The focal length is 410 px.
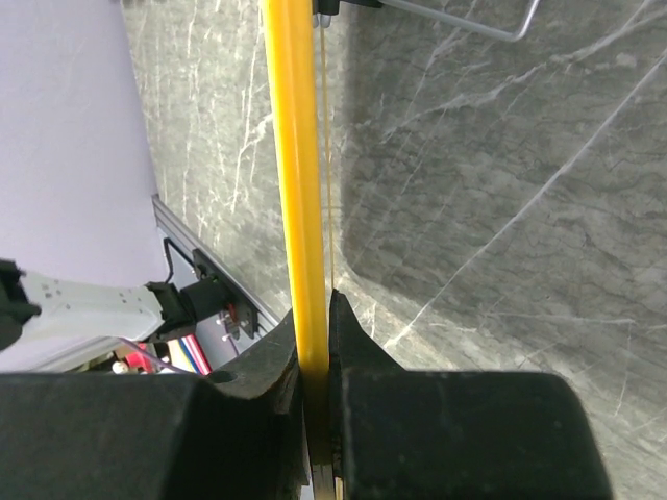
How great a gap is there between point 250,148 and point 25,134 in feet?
1.461

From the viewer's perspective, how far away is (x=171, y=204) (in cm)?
77.2

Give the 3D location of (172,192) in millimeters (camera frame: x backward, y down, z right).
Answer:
(-741, -102, -307)

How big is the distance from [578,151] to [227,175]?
430 mm

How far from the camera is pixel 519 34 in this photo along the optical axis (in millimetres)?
216

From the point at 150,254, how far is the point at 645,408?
90.3 cm

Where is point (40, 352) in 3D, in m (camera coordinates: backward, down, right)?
(-0.833, 0.215, -0.619)

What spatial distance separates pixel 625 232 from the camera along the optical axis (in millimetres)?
209

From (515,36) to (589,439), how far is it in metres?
0.237

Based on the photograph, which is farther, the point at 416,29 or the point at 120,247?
the point at 120,247

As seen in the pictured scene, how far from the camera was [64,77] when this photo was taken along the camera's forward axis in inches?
25.35

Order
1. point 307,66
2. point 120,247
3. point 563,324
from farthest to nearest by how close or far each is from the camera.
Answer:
point 120,247, point 563,324, point 307,66

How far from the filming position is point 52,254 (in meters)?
0.770

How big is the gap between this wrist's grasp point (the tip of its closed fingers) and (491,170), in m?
0.160

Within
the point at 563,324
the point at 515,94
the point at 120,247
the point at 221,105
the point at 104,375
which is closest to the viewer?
the point at 104,375

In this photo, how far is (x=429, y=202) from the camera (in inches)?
11.84

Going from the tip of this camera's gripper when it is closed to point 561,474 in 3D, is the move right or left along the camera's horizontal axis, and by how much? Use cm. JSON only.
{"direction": "right", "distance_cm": 2.1}

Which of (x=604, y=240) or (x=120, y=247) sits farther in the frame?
(x=120, y=247)

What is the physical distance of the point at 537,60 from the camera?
0.213 m

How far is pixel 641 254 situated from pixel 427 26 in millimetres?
179

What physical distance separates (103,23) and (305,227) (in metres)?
0.765

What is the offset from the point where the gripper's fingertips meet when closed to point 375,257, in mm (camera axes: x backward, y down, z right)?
(-220, -10, 36)

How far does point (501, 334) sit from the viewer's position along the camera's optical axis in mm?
292

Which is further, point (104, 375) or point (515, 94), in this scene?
point (515, 94)

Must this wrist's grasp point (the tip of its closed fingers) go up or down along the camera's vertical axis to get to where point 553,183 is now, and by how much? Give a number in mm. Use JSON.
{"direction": "up", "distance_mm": 55}

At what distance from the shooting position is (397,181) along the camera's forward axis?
1.042ft

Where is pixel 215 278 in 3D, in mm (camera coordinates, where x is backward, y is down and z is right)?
(-679, 50, -209)
